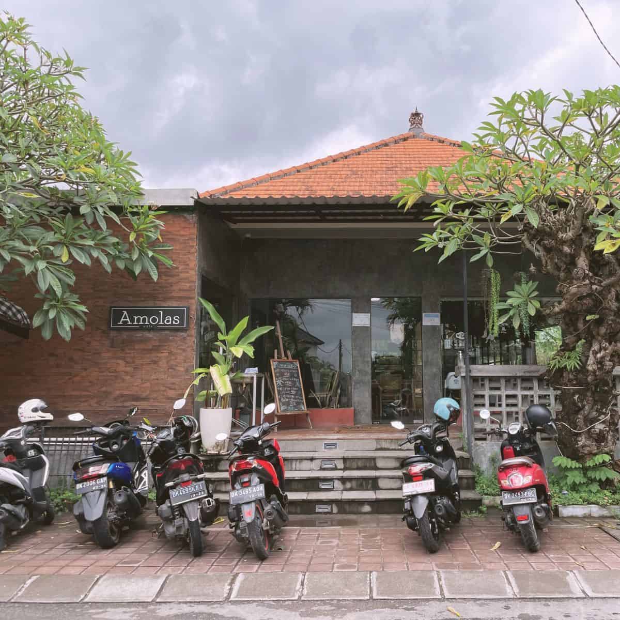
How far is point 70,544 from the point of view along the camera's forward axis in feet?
17.2

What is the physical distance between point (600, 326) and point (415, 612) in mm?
3650

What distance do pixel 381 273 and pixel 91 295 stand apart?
4704 mm

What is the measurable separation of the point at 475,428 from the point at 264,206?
3873 millimetres

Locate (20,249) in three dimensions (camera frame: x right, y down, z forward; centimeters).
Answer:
(-306, -64, 575)

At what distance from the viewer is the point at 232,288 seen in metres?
9.26

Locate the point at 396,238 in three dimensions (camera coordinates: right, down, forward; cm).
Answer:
(148, -123, 933)

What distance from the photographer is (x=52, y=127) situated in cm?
648

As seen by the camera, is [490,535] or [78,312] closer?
[490,535]

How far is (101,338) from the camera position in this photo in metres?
7.23

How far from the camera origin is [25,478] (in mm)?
5297

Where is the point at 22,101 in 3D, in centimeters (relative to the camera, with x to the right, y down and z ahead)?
(-329, -239, 623)

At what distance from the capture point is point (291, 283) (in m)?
9.49

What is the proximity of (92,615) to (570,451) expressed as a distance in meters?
4.90

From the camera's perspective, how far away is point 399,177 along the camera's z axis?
899cm

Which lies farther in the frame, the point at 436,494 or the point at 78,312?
the point at 78,312

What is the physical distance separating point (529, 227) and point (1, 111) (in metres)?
5.72

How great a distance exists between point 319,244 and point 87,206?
4.43 meters

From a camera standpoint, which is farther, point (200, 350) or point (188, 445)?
point (200, 350)

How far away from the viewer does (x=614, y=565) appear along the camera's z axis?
14.2 ft

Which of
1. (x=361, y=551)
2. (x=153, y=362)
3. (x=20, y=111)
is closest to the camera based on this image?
(x=361, y=551)

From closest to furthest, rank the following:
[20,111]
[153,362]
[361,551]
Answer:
[361,551] → [20,111] → [153,362]

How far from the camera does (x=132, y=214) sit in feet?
24.0
